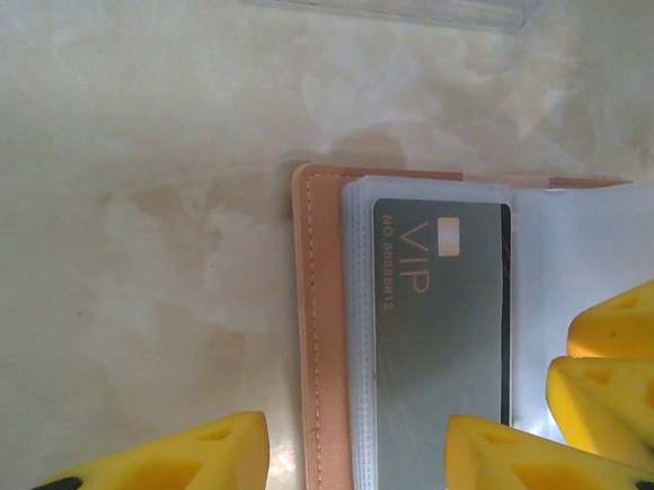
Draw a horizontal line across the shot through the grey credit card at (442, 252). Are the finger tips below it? yes
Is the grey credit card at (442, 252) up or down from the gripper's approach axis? up
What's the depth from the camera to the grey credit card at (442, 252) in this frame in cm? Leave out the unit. 12.6
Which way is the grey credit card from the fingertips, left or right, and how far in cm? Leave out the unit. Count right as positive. 2.4
